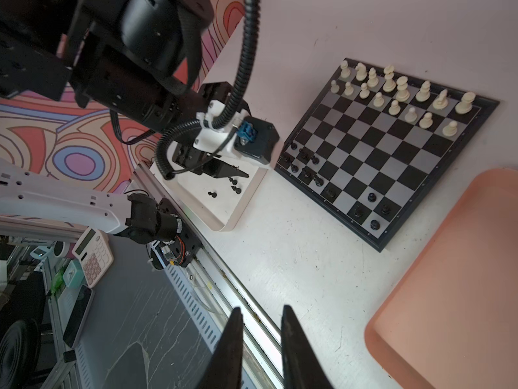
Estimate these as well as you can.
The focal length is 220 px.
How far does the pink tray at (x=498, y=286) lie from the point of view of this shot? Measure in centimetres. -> ~26.2 cm.
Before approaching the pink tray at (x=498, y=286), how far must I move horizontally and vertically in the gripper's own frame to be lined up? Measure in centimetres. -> 29.0 cm to the right; 12.3 cm down.
